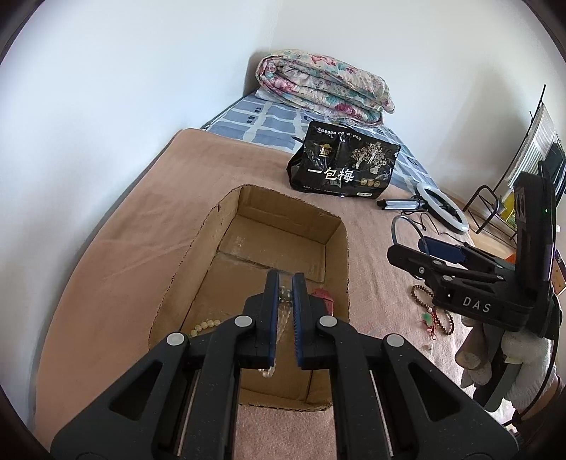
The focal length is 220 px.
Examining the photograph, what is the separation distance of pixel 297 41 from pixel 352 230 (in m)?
1.391

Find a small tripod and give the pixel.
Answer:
[442, 205]

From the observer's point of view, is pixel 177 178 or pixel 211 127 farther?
pixel 211 127

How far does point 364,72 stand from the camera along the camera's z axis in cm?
86.0

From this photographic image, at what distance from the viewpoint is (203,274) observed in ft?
0.827

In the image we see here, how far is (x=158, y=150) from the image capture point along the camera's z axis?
0.405 metres

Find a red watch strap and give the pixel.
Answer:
(324,297)

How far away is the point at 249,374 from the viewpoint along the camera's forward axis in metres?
0.186

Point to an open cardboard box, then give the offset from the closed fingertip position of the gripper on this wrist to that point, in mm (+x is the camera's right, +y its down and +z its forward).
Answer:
(340, 269), offset (72, 24, 138)

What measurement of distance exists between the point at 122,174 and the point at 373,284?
46.7 centimetres

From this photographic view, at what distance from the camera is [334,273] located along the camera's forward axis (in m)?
0.277

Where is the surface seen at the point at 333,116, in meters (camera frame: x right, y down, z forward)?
(0.258, -0.556, 1.023)

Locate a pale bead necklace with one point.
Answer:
(281,318)

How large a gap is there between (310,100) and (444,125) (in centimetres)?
125.8

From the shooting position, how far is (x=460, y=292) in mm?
97

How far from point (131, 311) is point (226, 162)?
1.163 feet

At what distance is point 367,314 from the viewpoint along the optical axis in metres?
0.279

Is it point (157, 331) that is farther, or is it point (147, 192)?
point (147, 192)

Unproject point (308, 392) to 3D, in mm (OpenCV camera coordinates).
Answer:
(27, 184, 184)

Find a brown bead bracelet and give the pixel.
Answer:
[442,318]

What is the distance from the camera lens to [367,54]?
1.078 m

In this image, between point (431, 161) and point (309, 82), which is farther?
point (431, 161)

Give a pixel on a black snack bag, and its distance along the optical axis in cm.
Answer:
(343, 166), 43.4 cm
